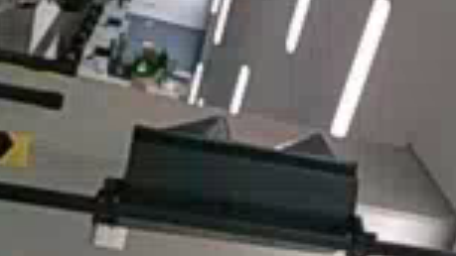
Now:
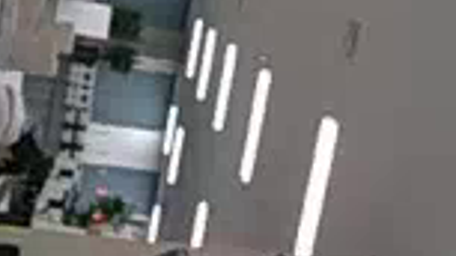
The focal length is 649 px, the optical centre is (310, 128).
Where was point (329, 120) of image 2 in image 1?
[381, 0]
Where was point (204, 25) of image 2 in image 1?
out of view
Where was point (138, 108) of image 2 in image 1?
out of view
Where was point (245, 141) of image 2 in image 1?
[294, 10]
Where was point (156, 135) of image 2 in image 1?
out of view
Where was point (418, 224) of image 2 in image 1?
out of view
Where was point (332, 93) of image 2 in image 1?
out of view
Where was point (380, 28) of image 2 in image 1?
out of view
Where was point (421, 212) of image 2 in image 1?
out of view
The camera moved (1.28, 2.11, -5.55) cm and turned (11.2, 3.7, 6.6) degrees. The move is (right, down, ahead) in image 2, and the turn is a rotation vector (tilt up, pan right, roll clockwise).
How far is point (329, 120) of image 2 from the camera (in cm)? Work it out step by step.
In image 1: (381, 0)
Lens distortion: small
Without the rotation = (381, 0) rotated by (-11.2, -3.7, -6.6) degrees = (330, 124)
Disparity in y = 124 - 120 = 4 px, too small to triangulate
Estimated depth ≈ 480.2 cm
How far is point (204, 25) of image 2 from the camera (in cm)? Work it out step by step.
In image 1: out of view, so can't triangulate
Estimated depth ≈ 1167.5 cm
